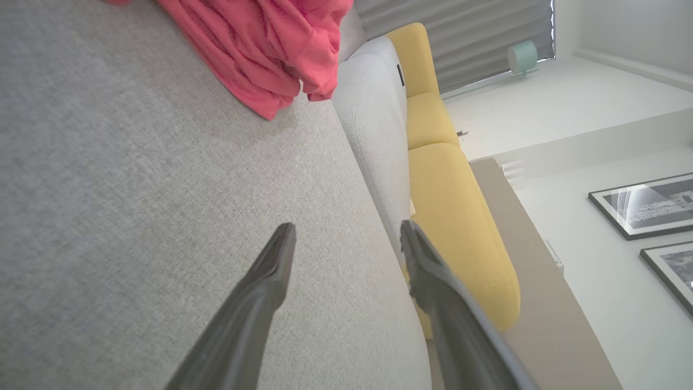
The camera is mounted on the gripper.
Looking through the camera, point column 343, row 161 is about 0.36 m away.
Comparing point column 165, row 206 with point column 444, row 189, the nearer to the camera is point column 165, row 206.
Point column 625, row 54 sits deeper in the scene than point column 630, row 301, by 1.25 m.
